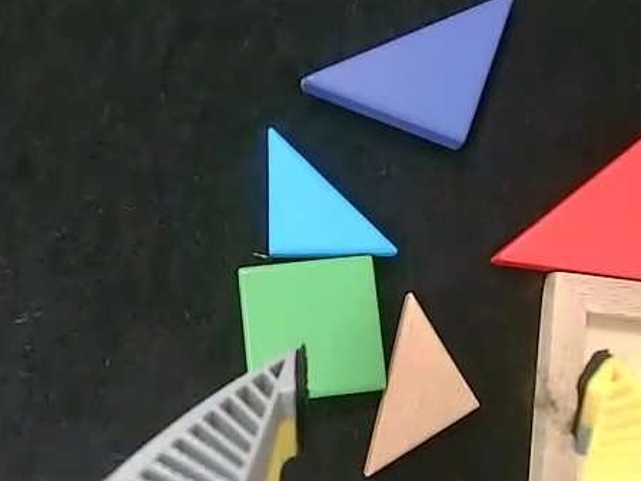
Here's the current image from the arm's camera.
Operator: In this picture, how far from the camera is the spot at column 553, row 106 (cm)? No need to be exact. Answer in a sentence.
Robot: From the viewpoint of this photo, the spot at column 553, row 106 is 19 centimeters away.
Operator: The blue triangle at column 311, row 208 is how far from the tan triangle at column 418, row 387 (cm)? No need to be exact. Answer in a sentence.
Robot: Going straight from the tan triangle at column 418, row 387 to the blue triangle at column 311, row 208 covers 5 centimeters.
Operator: From the camera's point of view, is the blue triangle at column 311, row 208 more than 9.1 centimeters away?
Robot: yes
Operator: Along the viewing direction, how far away is the green square at column 311, row 325 (cm)? No need to be exact. Answer in a sentence.
Robot: The green square at column 311, row 325 lies at roughly 17 centimeters from the camera.
Operator: how far away is the spot at column 47, row 474 from the camera in this shot
Answer in cm. No need to be exact. Answer in a sentence.
Robot: The distance between the camera and the spot at column 47, row 474 comes out to 16 centimeters.
